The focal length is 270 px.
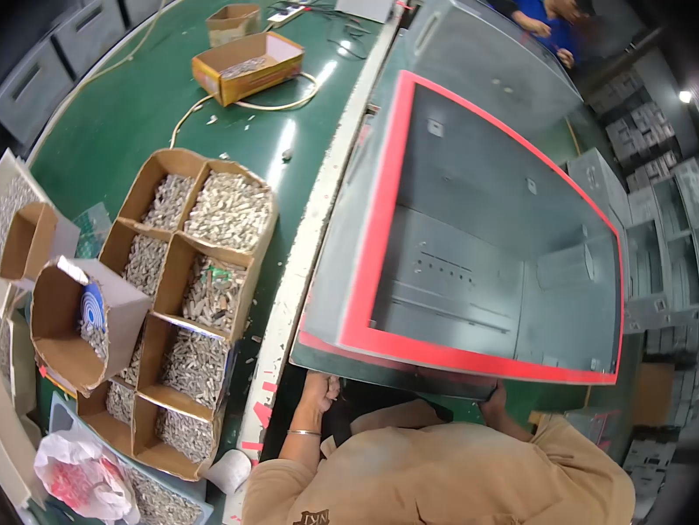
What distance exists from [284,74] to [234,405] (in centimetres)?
72.6

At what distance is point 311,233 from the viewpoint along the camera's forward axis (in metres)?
0.492

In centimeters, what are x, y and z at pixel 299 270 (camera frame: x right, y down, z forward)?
(-8.8, 1.3, 47.4)

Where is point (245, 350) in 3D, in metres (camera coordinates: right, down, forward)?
(-0.184, 0.155, 0.435)

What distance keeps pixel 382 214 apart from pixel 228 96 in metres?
0.528

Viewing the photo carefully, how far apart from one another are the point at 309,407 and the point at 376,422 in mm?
123

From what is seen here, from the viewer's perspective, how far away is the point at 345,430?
398 millimetres

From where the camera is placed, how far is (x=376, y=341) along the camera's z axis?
0.181 m

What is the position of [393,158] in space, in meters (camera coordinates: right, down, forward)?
(0.038, -0.089, 0.216)

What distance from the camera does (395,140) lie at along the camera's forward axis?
0.223 m

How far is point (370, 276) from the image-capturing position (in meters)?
0.188

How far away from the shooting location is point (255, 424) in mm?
397

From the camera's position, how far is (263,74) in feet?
1.570

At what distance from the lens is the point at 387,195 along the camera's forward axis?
0.206 m

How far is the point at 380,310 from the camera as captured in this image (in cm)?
50.8

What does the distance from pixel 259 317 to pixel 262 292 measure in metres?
0.046

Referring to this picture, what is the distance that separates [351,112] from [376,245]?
1.680 ft
